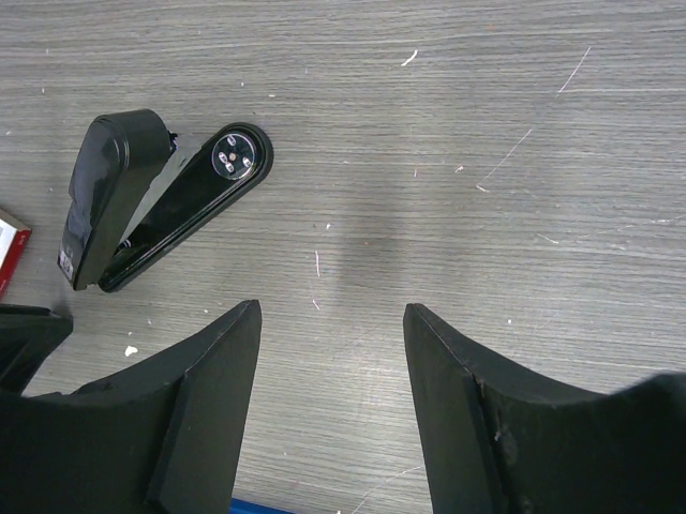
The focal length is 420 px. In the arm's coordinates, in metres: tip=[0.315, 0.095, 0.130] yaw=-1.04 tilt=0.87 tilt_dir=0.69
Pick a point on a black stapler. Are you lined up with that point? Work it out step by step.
Black stapler: at (127, 147)
Spot straight below the gripper: (369, 286)
Error right in the picture ≈ -0.091 m
Error up in the picture ≈ 0.066 m
Picture right, in the arm's axes = (cos(yaw), sin(yaw)) = (cos(-1.04), sin(-1.04)) = (0.506, -0.862)
Picture up, in the arm's axes = (-sin(yaw), cos(yaw)) = (0.862, 0.506)
Move = error right × picture right + error up × picture up = -0.091 × (0.506, -0.862) + 0.066 × (0.862, 0.506) = (0.011, 0.112) m
Goal = tip + move = (0.315, 0.095) + (0.011, 0.112) = (0.326, 0.207) m
Distance to move = √(0.011² + 0.112²) = 0.113 m
Lined up (within 0.02 m)? 0.113 ≥ 0.02, so no
